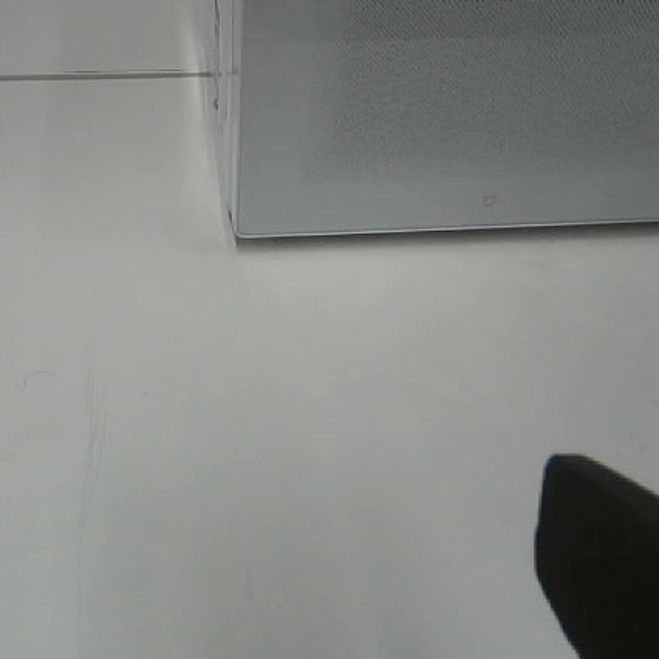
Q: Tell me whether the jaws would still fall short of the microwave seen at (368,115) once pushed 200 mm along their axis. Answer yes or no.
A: Yes.
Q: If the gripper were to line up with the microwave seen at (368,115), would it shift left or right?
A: Right.
